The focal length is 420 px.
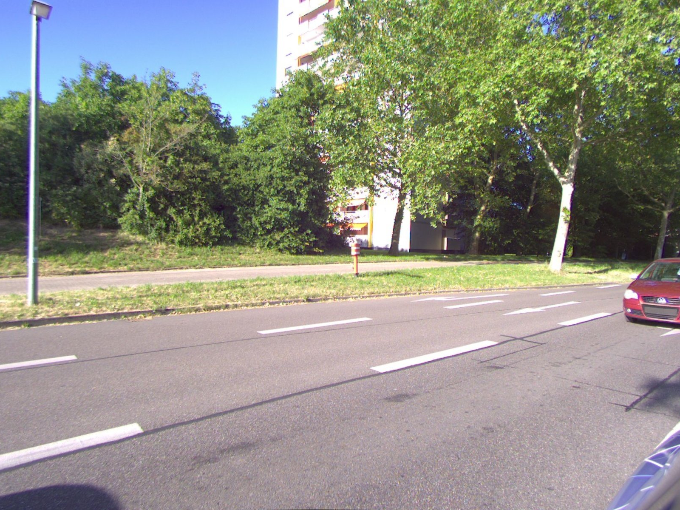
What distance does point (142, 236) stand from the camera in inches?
731

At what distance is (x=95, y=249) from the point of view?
54.9ft

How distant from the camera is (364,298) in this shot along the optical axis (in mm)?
12941

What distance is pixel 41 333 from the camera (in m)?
7.08

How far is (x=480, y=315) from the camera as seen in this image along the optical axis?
10247 mm

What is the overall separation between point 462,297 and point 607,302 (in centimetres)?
419

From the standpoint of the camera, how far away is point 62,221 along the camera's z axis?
1800cm

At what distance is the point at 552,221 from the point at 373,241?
18.2 m

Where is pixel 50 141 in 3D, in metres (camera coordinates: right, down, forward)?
(-13.58, -5.11, 19.10)

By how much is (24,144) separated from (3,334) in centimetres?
1480

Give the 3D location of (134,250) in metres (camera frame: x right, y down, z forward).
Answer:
(-8.69, -0.16, 17.39)

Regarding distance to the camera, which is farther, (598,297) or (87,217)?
(87,217)

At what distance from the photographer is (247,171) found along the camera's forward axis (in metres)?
22.2

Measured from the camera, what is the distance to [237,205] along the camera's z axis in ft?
70.5

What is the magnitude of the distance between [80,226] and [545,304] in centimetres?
1857

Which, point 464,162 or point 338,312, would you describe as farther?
point 464,162

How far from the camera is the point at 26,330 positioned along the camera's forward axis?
23.9 feet

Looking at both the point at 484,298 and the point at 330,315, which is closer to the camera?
the point at 330,315

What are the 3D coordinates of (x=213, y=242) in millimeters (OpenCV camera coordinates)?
(-6215, -578, 20384)

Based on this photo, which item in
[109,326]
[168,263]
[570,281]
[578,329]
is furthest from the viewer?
[570,281]

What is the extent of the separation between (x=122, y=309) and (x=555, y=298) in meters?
12.9

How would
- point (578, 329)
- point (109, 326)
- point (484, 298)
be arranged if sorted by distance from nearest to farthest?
point (109, 326) → point (578, 329) → point (484, 298)

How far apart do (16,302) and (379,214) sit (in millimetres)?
41378
